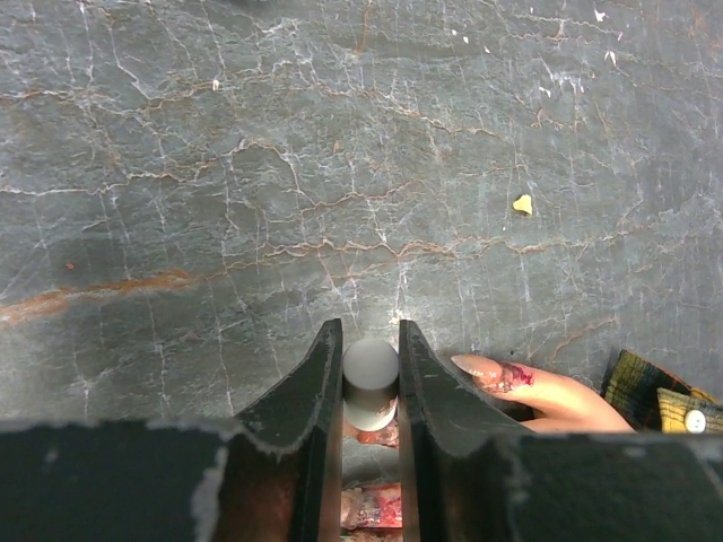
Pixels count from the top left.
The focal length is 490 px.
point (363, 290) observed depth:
0.189 m
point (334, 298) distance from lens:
0.182 m
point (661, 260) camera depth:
0.313 m
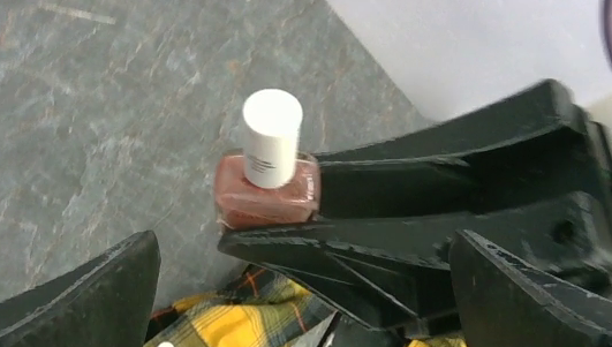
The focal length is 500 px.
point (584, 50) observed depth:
0.674 m
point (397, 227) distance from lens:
0.166 m
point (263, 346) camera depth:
0.393 m
